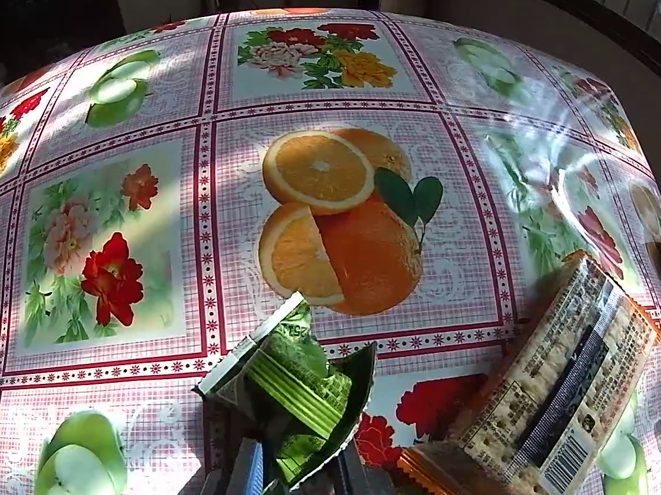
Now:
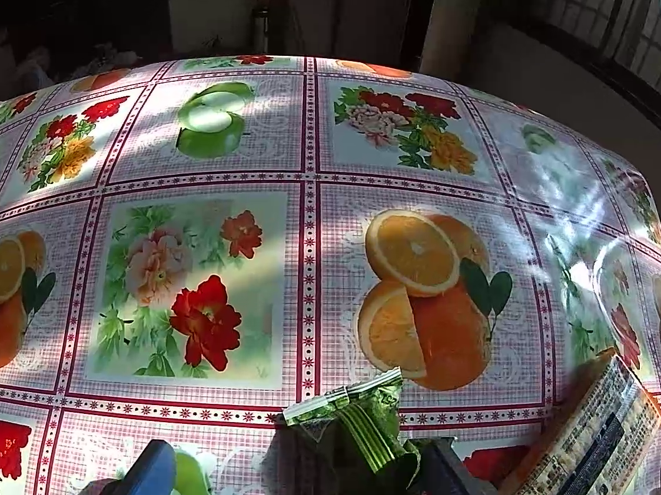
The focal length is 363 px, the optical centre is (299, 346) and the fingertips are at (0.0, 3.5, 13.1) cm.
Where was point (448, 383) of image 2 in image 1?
[372, 306]
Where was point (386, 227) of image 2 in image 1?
[285, 150]
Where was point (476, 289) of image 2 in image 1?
[396, 198]
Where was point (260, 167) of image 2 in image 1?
[158, 121]
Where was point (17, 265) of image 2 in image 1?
out of view
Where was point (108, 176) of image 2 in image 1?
[28, 164]
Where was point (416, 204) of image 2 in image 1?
[321, 123]
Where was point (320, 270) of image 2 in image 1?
[215, 206]
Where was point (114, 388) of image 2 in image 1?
[40, 361]
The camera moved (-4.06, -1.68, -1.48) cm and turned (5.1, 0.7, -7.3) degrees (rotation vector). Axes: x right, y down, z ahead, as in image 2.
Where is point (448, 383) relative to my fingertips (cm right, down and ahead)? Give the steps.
Match in image 1: (372, 306)
Lens distortion: too large to triangulate
Depth ≈ 15.6 cm
Right of the camera ≈ 6.9 cm
Down from the camera ≈ 1.7 cm
From the fingertips = (right, down, depth) - fingertips = (6.9, 1.7, 15.6) - (0.0, 3.5, 13.1) = (6.9, -1.8, 2.5) cm
Between the fingers? no
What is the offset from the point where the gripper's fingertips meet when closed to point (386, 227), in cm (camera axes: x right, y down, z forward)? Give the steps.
Match in image 1: (285, 150)
Lens distortion: large, but it mostly cancels out here
Corrected for the turn = (285, 150) rotated by (-5.1, -0.7, 7.3) degrees = (303, 189)
Parallax in x = 303 - 386 = -83 px
Pixels from centre = 303 - 299 = 4 px
Depth = (focal length × move right - pixels from centre × move ahead) / parallax = (363 × (-4.06) - 4 × (-1.48)) / (-83) = (-1473.78 - (-5.92)) / (-83) = -1467.86 / (-83) = 17.7 cm
Right of the camera ≈ 4.5 cm
Down from the camera ≈ -6.1 cm
From the fingertips = (right, down, depth) - fingertips = (4.5, -6.1, 17.7) - (0.0, 3.5, 13.1) = (4.5, -9.6, 4.6) cm
Between the fingers? no
